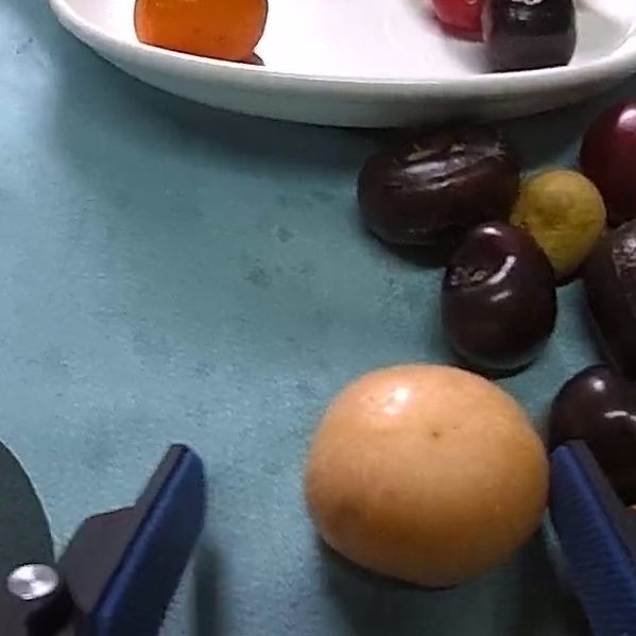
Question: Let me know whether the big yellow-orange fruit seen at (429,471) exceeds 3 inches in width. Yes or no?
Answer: no

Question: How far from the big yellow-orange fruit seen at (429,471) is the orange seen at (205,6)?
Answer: 6.0 inches

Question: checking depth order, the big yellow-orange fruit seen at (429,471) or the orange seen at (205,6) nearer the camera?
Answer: the big yellow-orange fruit

